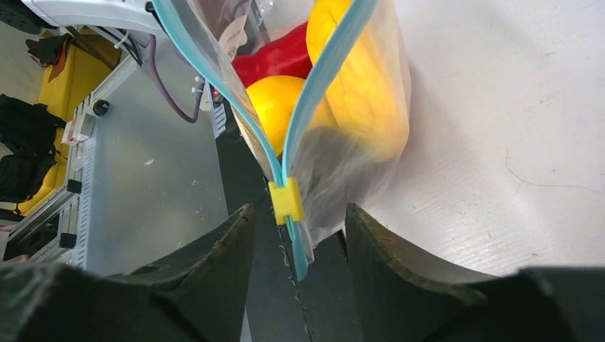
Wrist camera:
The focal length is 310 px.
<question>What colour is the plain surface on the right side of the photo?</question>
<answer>White or pale grey</answer>
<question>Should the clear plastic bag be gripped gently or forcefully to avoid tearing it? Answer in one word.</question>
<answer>Gently</answer>
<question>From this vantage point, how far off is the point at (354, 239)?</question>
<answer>About 12.3 cm.</answer>
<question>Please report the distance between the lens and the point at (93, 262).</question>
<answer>About 52.8 cm.</answer>
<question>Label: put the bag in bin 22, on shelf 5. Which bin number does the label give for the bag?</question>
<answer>Bin 22</answer>
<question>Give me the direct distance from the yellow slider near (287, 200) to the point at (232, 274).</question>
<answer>About 3.8 cm.</answer>
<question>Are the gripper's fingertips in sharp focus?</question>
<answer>No, the dark fingers at the bottom of the photo look soft and blurry.</answer>
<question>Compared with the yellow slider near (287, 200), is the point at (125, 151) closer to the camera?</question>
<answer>Nope.</answer>
